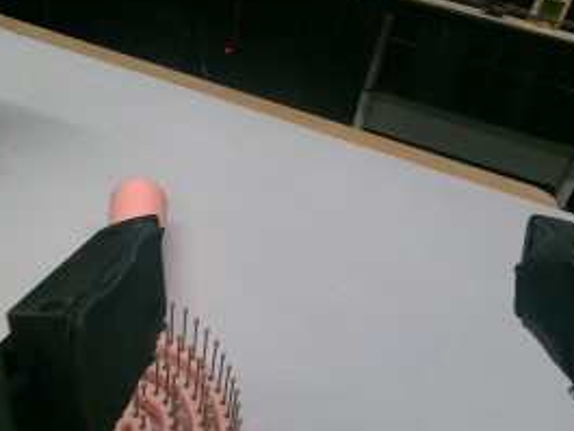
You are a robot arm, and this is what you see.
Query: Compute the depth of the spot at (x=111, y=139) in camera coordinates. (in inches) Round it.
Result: 14 inches
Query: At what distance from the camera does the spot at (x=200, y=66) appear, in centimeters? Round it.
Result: 186 centimeters
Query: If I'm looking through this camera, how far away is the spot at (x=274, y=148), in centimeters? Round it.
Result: 40 centimeters
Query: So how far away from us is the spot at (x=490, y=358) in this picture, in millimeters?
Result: 233 millimeters
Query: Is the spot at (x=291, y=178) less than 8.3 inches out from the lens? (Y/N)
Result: N
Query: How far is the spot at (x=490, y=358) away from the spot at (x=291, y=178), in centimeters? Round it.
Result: 19 centimeters
